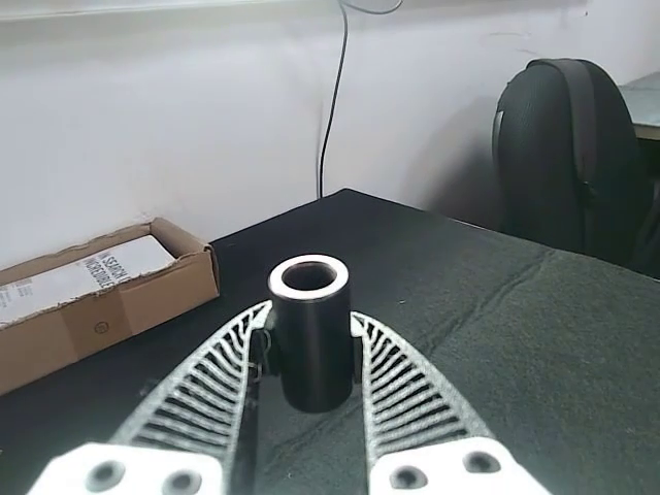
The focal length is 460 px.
Prompt: How wide should I open the fingers to get around the upright sleeve? Give it in centimeters. A rough figure will do. Tell me briefly.
Response: Close to 2 centimeters.

Prompt: Tell me the distance from the viewpoint to the upright sleeve. Give it in centimeters. A rough figure will do. Tell me briefly.
Response: Around 12 centimeters.

Prompt: I need the length of the upright sleeve. Give it in centimeters. A rough figure will do. Tell me briefly.
Response: around 4 centimeters

